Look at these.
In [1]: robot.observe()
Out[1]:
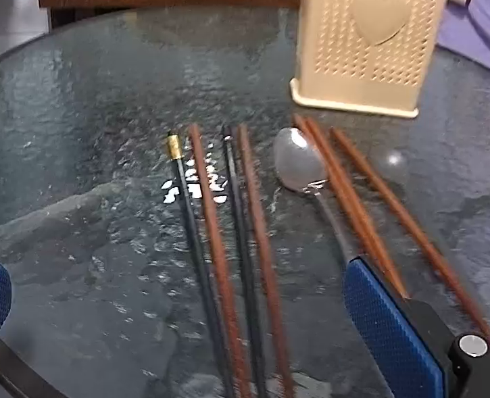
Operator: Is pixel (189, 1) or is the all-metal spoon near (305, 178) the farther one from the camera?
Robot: pixel (189, 1)
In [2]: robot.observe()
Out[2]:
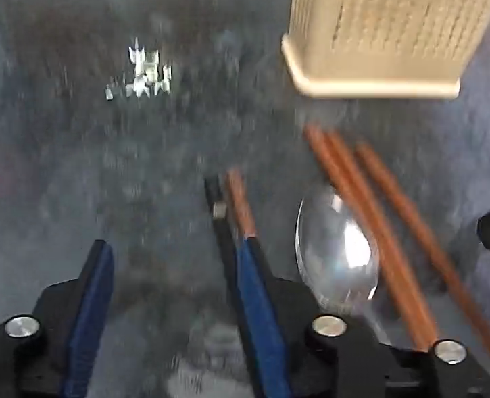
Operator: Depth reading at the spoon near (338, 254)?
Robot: ~17.3 centimeters
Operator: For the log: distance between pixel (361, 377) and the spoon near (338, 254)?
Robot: ~10.6 centimeters
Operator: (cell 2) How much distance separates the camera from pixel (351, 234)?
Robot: ~17.6 centimeters
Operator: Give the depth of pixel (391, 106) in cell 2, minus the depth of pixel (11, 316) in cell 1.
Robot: 8.4 centimeters
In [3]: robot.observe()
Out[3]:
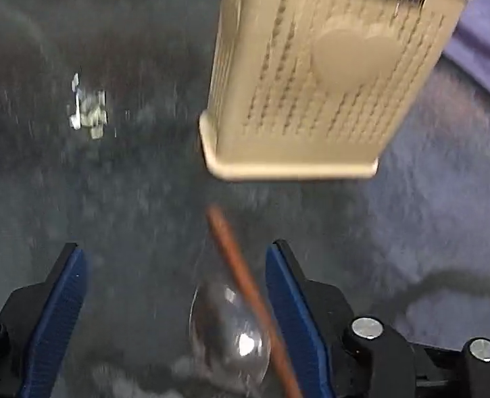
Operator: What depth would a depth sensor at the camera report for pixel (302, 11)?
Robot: ~18.8 centimeters
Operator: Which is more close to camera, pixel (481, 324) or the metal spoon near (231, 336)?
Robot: the metal spoon near (231, 336)
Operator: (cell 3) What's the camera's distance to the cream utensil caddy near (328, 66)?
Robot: ~21.8 centimeters
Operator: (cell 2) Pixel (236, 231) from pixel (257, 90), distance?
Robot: ~10.5 centimeters
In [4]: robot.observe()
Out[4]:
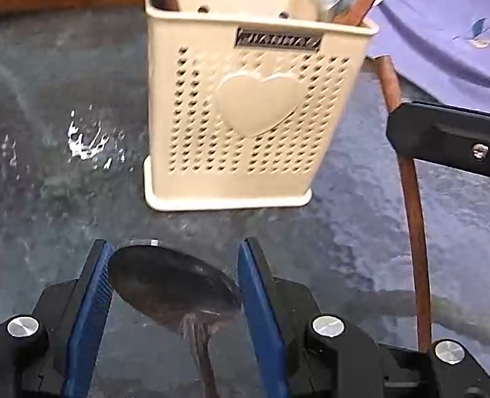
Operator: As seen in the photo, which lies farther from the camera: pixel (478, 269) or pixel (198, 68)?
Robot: pixel (478, 269)
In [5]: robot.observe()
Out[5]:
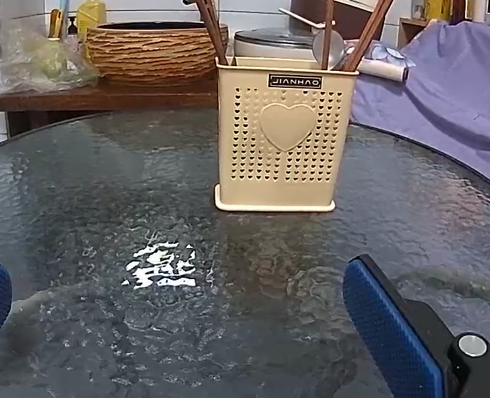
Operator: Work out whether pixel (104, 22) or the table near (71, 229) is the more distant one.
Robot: pixel (104, 22)
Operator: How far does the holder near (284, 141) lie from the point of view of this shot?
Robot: ~41.7 centimeters
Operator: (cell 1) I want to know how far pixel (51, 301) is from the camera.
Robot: ~19.1 centimeters
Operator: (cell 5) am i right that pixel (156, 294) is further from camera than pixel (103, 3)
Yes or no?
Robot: no
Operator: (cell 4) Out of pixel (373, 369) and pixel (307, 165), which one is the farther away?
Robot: pixel (307, 165)
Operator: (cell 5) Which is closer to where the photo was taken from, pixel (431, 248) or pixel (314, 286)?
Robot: pixel (314, 286)
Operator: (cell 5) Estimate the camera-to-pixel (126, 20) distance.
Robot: ~123.3 centimeters
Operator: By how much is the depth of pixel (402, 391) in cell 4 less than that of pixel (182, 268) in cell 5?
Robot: 28.2 centimeters
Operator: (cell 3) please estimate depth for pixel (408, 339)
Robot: ~22.7 centimeters
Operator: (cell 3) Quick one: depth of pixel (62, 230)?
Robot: ~21.9 centimeters
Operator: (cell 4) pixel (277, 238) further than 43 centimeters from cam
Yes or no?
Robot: no
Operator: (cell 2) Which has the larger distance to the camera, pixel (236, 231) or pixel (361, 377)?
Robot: pixel (236, 231)
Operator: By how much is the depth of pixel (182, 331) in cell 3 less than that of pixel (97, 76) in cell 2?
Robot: 5.1 centimeters
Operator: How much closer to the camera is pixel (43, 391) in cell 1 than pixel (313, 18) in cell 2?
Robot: 7.1 centimeters
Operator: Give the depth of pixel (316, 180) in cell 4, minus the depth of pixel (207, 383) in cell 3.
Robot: 18.3 centimeters
